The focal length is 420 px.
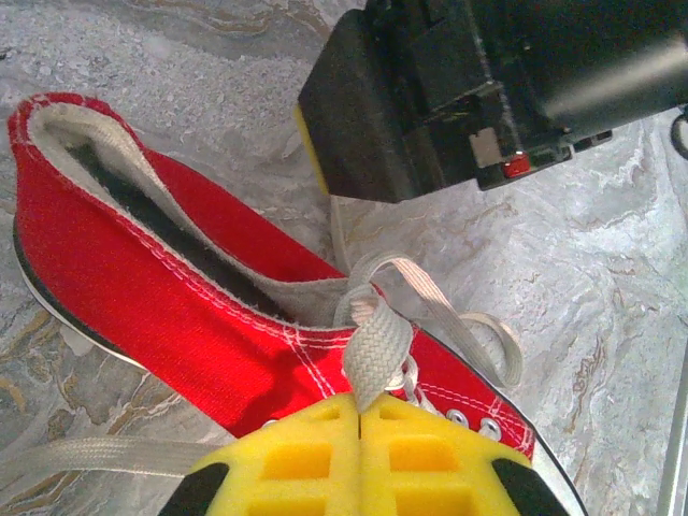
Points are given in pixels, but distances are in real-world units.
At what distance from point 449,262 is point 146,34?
187 millimetres

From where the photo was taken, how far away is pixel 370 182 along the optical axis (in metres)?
0.138

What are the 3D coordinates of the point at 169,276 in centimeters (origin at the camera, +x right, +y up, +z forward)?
(-4.6, -0.5, 10.8)

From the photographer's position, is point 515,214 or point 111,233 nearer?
point 111,233

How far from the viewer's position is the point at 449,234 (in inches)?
9.54

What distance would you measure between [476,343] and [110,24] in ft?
0.750

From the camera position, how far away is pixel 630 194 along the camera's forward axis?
0.363 m

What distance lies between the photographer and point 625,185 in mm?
364

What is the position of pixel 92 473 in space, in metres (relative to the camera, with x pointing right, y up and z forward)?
(-0.082, -0.069, 0.133)

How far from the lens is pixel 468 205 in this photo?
25.8cm

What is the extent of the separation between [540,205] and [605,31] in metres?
0.211

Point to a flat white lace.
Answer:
[376,349]

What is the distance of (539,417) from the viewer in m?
0.231

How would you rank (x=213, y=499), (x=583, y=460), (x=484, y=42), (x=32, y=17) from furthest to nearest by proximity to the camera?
(x=583, y=460)
(x=32, y=17)
(x=484, y=42)
(x=213, y=499)

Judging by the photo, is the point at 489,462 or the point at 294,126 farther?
the point at 294,126

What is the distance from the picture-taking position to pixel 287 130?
0.694ft

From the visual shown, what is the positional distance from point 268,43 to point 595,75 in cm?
17.3

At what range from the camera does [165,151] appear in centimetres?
17.8
